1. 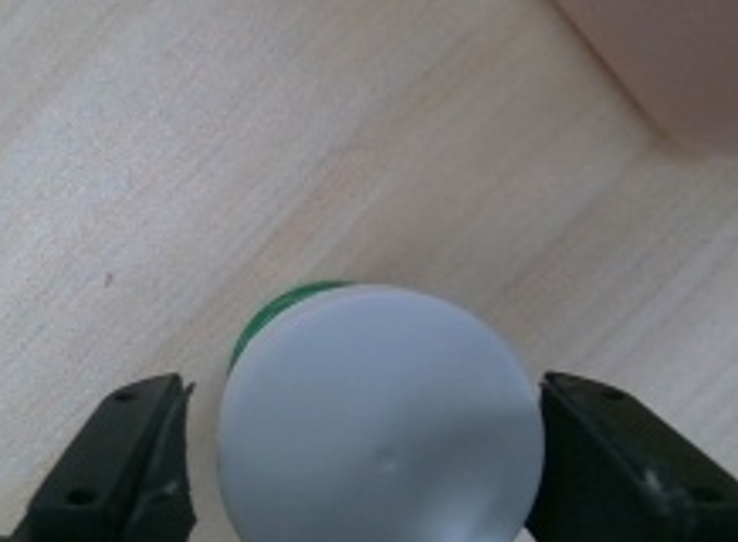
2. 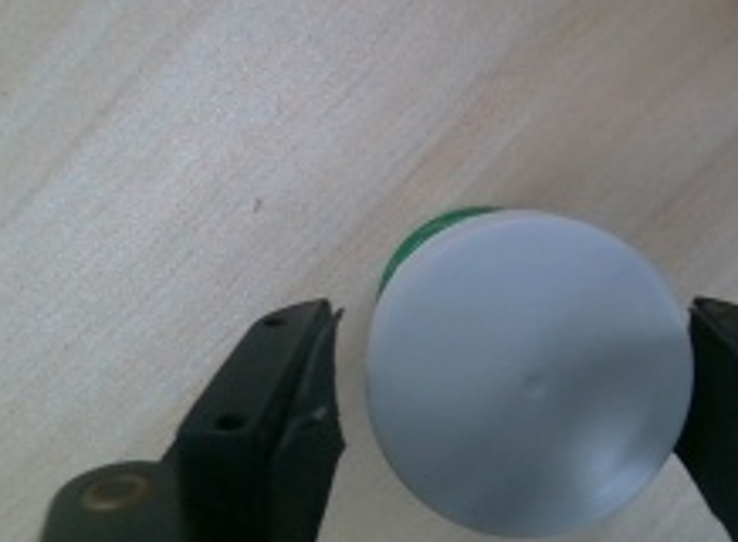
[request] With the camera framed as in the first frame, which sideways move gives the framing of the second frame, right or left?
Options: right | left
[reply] left
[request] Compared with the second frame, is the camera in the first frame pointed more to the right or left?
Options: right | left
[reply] right
